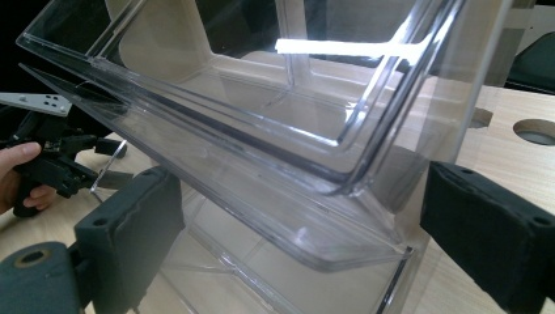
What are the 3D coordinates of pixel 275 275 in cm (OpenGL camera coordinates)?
(-0.1, -10.6, -25.4)

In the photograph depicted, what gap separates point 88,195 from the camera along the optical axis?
0.390 meters

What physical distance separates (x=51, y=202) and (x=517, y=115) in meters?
0.622

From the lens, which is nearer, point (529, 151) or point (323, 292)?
point (323, 292)

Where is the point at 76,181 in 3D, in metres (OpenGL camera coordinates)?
(-0.232, -0.027, -0.327)

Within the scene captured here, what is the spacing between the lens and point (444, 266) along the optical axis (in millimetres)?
234

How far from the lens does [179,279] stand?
0.885ft

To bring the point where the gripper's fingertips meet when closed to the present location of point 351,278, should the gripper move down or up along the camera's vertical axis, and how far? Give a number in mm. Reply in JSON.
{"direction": "down", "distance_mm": 94}

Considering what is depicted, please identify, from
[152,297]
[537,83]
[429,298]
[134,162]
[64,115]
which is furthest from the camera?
[537,83]

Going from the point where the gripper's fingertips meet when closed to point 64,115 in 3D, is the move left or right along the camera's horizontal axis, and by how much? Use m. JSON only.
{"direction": "left", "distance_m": 0.259}

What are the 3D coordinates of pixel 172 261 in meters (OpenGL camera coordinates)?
(-0.106, -0.105, -0.287)

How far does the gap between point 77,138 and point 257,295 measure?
331 millimetres

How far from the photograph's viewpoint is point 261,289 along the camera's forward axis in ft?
0.812

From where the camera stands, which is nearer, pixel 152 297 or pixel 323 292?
pixel 323 292

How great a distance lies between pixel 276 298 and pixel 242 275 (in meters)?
0.040

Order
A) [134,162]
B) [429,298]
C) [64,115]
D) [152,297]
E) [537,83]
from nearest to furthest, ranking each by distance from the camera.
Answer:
[429,298] → [152,297] → [64,115] → [134,162] → [537,83]

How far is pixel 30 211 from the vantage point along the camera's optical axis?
369 mm

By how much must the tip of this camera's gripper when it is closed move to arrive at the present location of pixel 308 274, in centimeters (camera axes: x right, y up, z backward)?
(1.9, -9.4, -13.7)

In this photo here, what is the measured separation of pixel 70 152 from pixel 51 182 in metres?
0.065

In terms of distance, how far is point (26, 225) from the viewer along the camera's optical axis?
1.206 feet

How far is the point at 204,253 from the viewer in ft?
0.941

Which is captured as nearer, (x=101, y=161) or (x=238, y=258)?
(x=238, y=258)

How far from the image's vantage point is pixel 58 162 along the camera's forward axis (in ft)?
1.082

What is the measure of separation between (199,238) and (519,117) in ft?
1.350

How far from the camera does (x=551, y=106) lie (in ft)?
1.168

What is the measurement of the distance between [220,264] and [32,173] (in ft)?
0.822

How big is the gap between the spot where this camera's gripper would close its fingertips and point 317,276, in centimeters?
16.6
